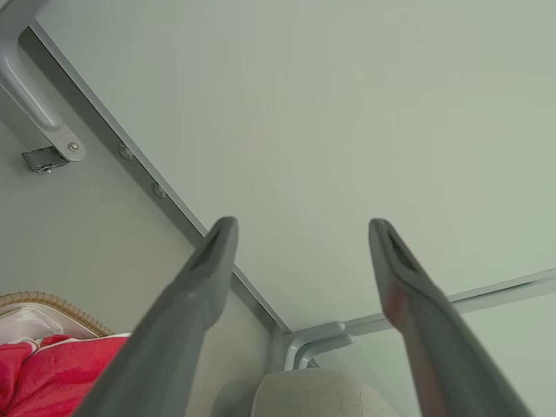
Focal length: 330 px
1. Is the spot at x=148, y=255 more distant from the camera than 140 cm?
No.
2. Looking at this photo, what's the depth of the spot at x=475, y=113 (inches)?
I'd estimate 21.2 in.
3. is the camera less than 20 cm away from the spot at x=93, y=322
No.
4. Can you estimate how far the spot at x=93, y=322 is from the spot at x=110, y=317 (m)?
0.207 m
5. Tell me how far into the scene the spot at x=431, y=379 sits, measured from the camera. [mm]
Roughly 61 mm.
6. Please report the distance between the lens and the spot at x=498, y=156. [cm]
Depth: 57.6 cm.
